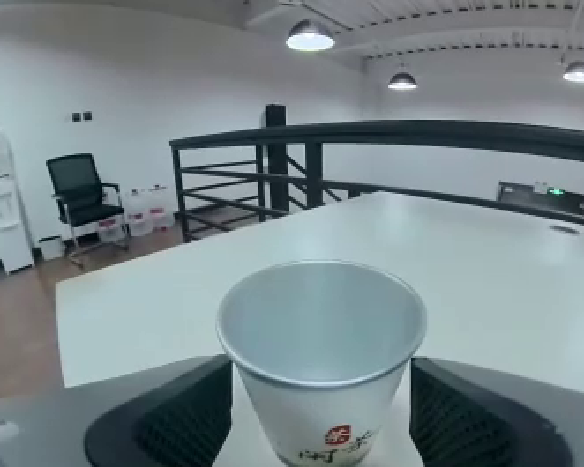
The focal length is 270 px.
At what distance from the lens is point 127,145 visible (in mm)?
2865

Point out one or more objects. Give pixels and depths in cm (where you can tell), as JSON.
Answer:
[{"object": "white paper cup", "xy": [323, 365]}, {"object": "white table", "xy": [526, 259], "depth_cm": 29.1}]

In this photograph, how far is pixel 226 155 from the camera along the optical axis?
3.645 meters

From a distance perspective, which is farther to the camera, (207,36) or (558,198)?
(558,198)

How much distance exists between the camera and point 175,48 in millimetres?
2887

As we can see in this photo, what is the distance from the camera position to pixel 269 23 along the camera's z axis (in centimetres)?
360.5

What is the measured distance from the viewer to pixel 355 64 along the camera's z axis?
5.174 meters

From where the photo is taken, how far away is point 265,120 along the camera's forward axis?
8.658 feet

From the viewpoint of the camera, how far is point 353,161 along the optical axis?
5.304 m

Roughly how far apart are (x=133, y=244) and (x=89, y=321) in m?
3.000

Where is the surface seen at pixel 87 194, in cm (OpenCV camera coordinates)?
(-210.1, -38.7, 238.5)

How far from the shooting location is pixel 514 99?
359.0 centimetres

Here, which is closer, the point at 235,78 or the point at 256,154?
the point at 256,154

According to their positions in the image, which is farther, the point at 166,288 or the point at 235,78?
the point at 235,78

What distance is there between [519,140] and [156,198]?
3443 millimetres

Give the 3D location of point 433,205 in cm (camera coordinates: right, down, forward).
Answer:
(35.7, -7.2, 61.6)

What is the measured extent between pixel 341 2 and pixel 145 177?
12.038ft

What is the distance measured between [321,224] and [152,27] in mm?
3744
